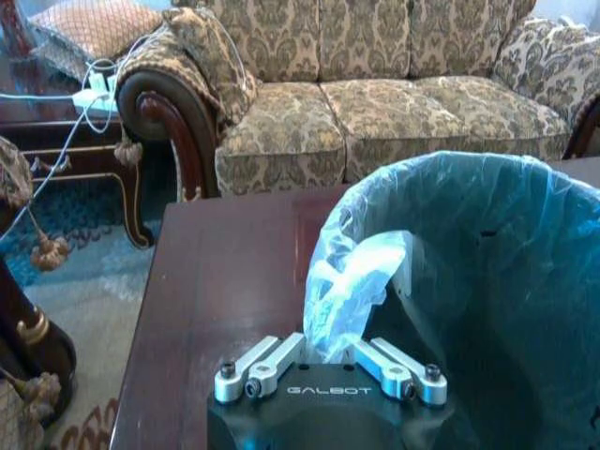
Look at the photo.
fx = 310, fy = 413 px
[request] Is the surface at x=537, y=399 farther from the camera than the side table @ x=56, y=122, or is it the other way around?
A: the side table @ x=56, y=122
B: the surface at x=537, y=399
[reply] A: the side table @ x=56, y=122
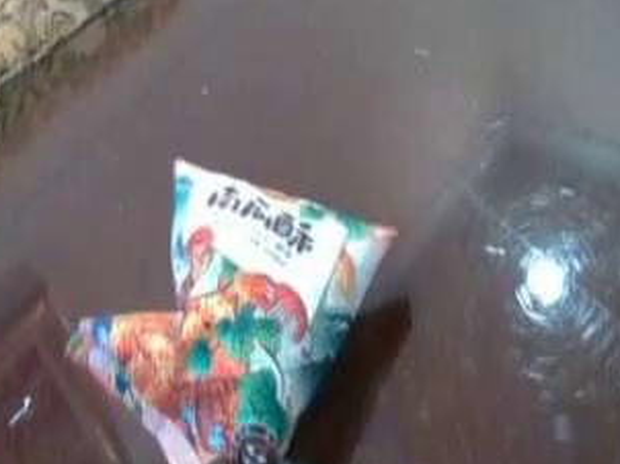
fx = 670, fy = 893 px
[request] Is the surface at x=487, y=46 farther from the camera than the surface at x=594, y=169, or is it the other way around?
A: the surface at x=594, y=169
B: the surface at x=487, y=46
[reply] B: the surface at x=487, y=46
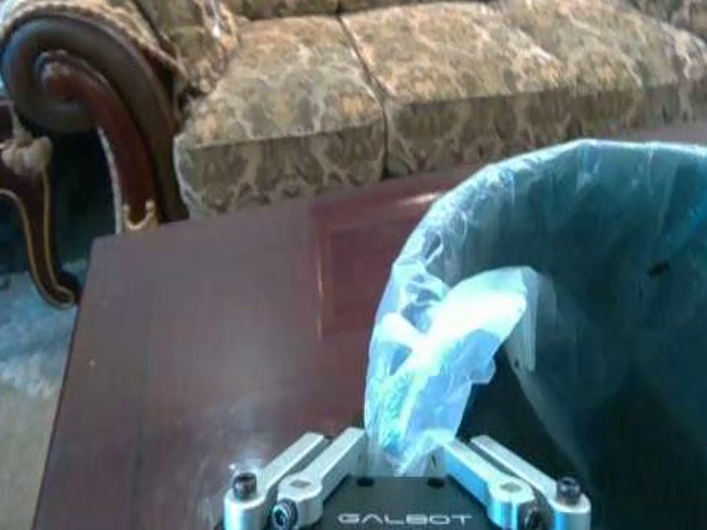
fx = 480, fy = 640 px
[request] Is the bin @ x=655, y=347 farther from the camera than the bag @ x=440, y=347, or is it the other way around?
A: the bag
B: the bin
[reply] B: the bin
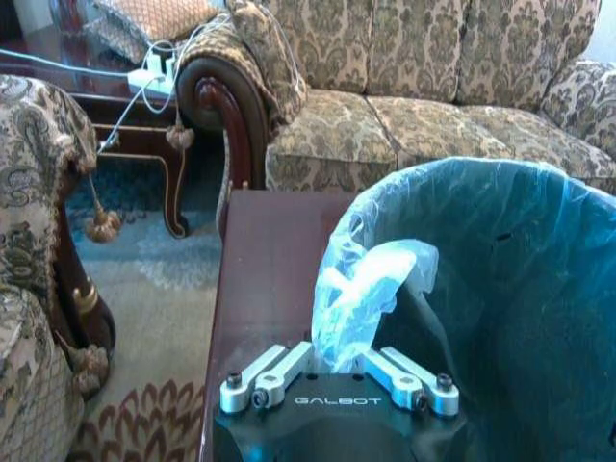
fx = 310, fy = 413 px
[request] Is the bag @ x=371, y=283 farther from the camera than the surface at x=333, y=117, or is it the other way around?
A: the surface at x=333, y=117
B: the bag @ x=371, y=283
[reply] A: the surface at x=333, y=117
